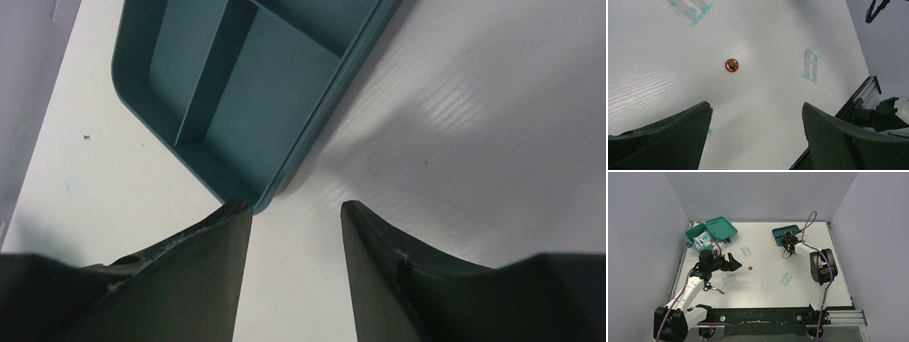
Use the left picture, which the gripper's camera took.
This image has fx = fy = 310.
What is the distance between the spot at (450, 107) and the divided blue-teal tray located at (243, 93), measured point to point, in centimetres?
12.1 cm
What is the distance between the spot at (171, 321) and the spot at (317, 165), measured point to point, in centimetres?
12.7 cm
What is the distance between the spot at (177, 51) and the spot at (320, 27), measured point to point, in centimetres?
11.1 cm
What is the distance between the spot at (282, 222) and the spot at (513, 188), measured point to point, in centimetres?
12.7 cm
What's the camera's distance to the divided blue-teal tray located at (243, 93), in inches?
7.7 in
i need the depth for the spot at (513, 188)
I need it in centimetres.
13.4 cm
